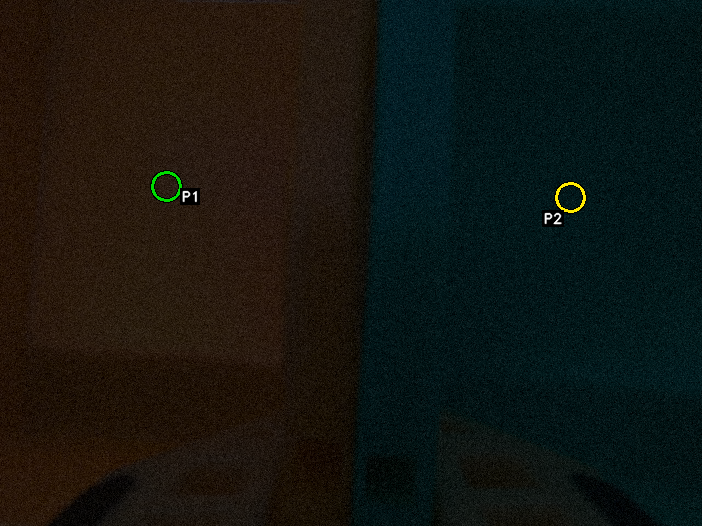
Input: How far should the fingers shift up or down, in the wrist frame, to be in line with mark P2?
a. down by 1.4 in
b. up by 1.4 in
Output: b
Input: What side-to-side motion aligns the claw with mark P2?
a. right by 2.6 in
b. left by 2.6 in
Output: a
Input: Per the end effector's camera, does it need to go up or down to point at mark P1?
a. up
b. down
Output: a
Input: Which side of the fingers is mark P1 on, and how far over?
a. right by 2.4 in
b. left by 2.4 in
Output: b
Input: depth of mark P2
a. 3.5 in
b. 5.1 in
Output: b
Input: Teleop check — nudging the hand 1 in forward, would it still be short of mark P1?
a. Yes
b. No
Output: a
